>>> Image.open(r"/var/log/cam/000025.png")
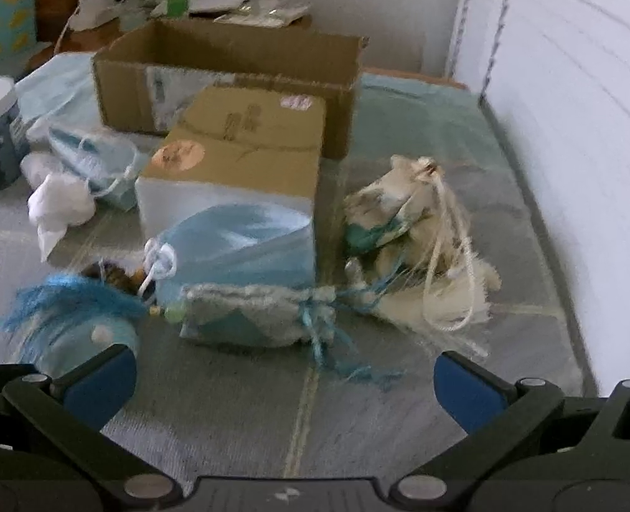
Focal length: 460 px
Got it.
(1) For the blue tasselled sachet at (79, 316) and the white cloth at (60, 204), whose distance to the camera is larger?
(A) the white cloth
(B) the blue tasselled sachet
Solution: A
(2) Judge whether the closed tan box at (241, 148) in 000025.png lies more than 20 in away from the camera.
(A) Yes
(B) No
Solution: B
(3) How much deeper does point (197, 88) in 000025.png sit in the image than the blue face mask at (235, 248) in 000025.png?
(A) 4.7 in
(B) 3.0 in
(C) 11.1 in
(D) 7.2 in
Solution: A
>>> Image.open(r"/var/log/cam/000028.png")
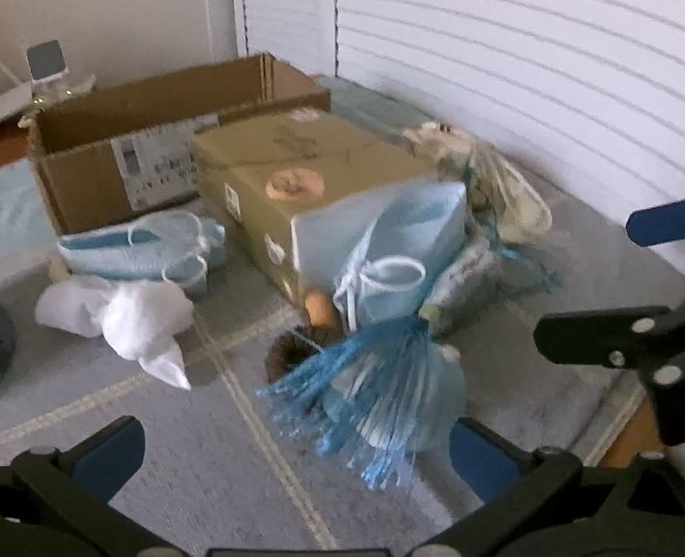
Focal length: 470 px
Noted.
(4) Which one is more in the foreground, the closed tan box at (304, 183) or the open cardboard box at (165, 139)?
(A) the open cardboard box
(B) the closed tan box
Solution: B
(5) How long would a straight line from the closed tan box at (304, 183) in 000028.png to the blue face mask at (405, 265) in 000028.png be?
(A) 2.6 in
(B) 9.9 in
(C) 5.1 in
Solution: A
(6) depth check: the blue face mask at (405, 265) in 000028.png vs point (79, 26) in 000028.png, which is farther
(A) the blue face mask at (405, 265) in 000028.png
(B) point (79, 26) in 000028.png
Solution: B
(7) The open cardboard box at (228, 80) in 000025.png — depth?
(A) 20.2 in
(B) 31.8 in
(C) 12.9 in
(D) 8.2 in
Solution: C
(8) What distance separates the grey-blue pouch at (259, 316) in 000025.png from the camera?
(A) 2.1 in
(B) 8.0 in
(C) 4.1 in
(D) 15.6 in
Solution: B
